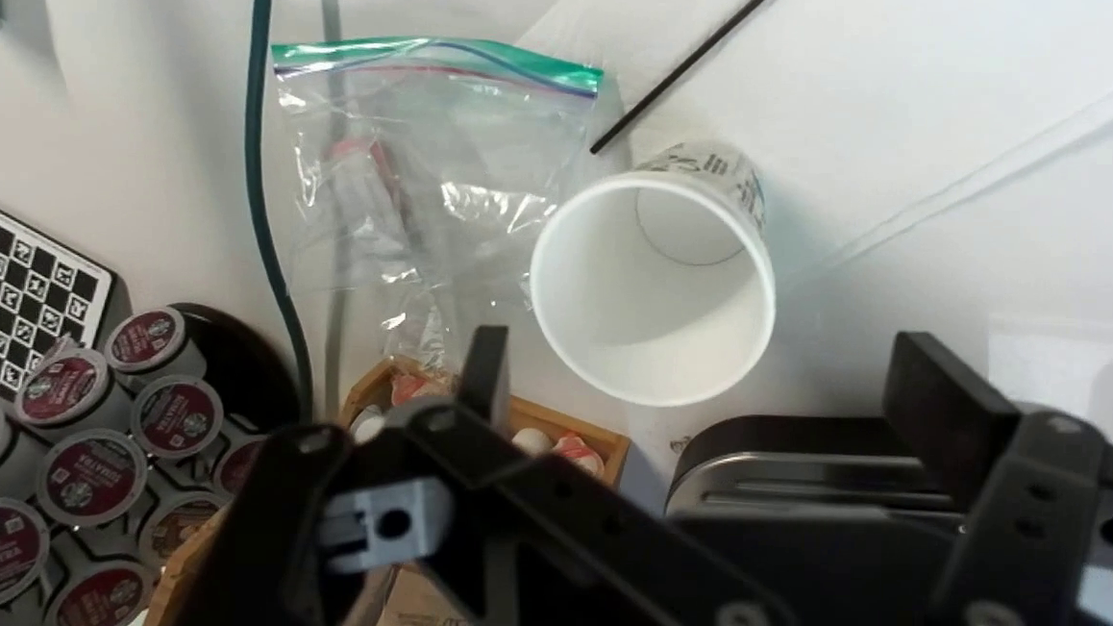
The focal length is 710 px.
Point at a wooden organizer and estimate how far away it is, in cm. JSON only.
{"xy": [558, 419], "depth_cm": 44.1}
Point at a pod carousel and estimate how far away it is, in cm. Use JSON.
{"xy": [92, 482], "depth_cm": 38.6}
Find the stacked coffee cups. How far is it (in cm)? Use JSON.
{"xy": [654, 289], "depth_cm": 34.8}
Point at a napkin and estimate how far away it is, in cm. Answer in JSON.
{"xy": [904, 59], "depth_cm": 30.2}
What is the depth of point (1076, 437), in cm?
11.3
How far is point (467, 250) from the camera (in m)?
0.42
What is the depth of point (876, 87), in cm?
31.0
